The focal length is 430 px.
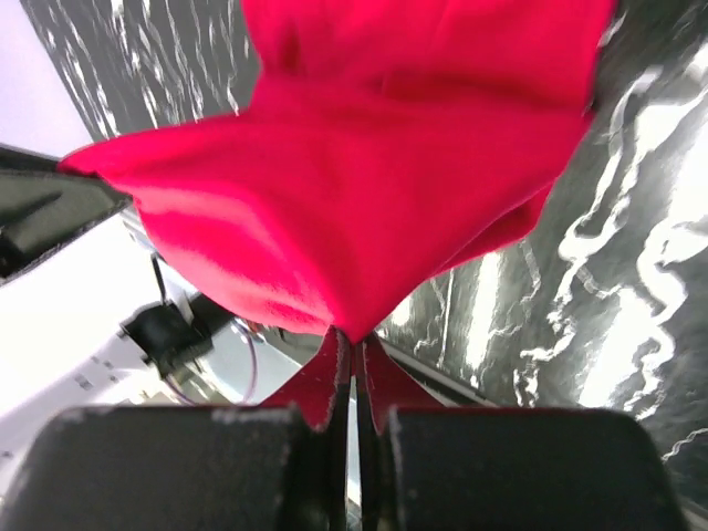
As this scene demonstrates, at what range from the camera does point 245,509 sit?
29mm

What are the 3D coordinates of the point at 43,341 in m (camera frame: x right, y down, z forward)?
(-0.547, 0.123, 0.744)

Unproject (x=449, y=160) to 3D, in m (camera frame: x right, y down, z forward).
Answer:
(0.039, -0.047, 0.187)

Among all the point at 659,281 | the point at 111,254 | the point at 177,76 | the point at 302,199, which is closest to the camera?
the point at 302,199

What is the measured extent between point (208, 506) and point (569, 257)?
0.260m

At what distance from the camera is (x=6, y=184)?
0.689 ft

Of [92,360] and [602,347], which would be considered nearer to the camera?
[602,347]

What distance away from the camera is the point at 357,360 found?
0.108 m

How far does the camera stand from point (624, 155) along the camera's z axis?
0.660ft

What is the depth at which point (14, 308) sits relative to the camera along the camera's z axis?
689 millimetres

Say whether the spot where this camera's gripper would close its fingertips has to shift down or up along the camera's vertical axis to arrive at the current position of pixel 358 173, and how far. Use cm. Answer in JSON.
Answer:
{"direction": "up", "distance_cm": 6.0}

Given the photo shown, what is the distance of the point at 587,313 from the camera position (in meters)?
0.266

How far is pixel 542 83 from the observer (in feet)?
0.645

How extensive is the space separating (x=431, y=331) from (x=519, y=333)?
8.5 centimetres

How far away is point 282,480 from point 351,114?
21.6cm

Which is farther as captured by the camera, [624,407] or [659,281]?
[624,407]

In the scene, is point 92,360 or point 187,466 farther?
point 92,360

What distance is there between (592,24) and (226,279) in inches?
7.29

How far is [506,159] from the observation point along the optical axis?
0.608 ft

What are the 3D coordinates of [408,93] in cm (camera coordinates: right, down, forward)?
(2.7, -9.4, 22.9)

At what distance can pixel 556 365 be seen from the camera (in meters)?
0.309

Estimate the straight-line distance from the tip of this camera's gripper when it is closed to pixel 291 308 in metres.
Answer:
0.028

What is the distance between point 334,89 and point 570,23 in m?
0.126

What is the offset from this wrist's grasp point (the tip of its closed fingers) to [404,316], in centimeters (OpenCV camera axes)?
(4.3, 2.3, 24.5)

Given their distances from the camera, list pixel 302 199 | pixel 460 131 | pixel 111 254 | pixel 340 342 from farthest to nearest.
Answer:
pixel 111 254
pixel 460 131
pixel 302 199
pixel 340 342

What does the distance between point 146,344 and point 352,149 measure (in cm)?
43.4

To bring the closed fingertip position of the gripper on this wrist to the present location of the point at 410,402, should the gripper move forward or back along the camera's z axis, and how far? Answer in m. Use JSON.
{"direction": "back", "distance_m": 0.070}
